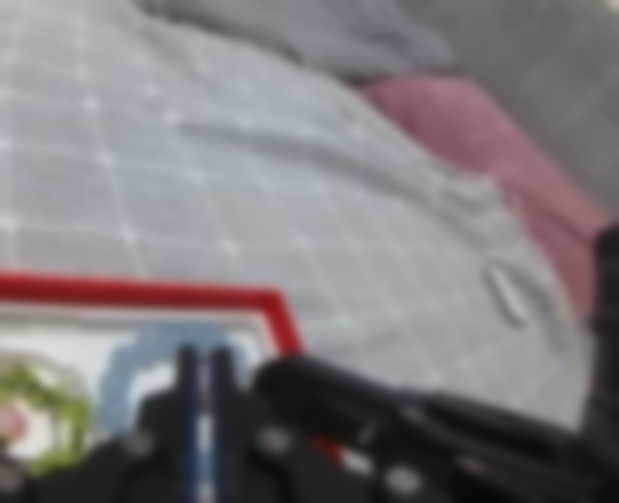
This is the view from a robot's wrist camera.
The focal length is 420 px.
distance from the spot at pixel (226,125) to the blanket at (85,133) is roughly five inches
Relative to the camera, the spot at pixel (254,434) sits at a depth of three inches.
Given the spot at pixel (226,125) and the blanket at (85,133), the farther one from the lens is the spot at pixel (226,125).
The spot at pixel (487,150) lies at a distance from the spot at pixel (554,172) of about seven inches.
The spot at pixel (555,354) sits twenty-three inches from the camera.
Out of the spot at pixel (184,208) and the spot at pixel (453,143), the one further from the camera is the spot at pixel (453,143).
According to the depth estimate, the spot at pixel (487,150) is thirty inches from the camera.
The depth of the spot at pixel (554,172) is thirty-one inches.
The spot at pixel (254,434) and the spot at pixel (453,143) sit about thirty-one inches from each other.
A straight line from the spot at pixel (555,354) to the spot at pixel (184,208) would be twenty-four inches long.
